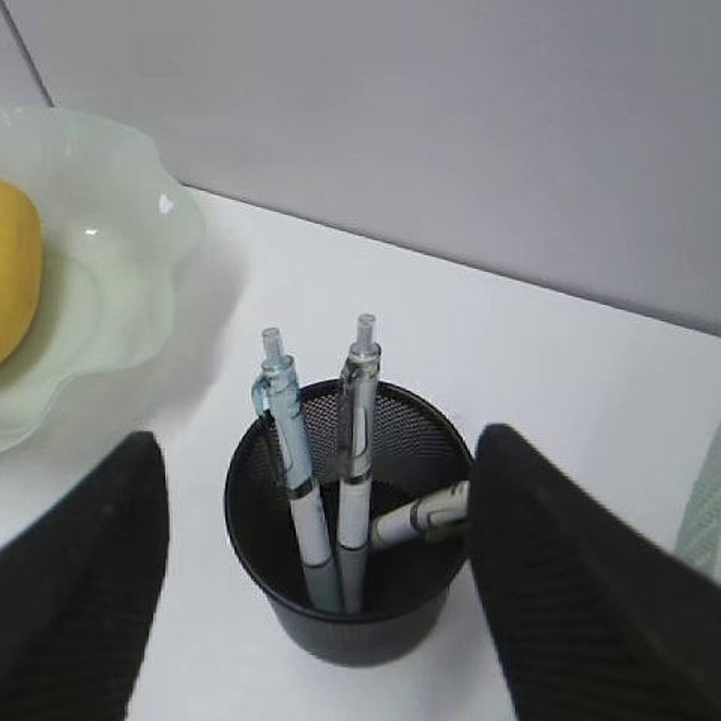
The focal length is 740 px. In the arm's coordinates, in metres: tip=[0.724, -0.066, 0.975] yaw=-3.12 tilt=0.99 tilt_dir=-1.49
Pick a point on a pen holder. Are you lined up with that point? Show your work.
Pen holder: pixel (422, 457)
Where the gripper would land, going straight down: (353, 633)
Error right in the image ~ 0.027 m
Error up in the image ~ 0.059 m
Image right, in the arm's axes = (cos(yaw), sin(yaw)) = (cos(-3.12), sin(-3.12)) = (-1.000, -0.022)
Image up, in the arm's axes = (-sin(yaw), cos(yaw)) = (0.022, -1.000)
Move = error right * image right + error up * image up = 0.027 * (-1.000, -0.022) + 0.059 * (0.022, -1.000) = (-0.026, -0.060) m
Goal = tip + move = (0.724, -0.066) + (-0.026, -0.060) = (0.698, -0.126) m
Length of the move = sqrt((-0.026)**2 + (-0.060)**2) = 0.065 m
Lined up (within 0.02 m)? 0.065 >= 0.02, so no
